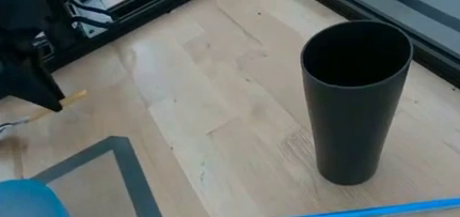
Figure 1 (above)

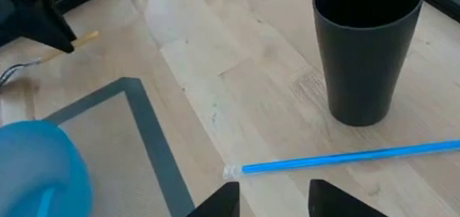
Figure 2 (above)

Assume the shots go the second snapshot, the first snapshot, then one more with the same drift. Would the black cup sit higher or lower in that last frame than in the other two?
lower
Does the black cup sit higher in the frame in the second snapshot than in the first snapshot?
yes
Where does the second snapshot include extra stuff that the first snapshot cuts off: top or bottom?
bottom
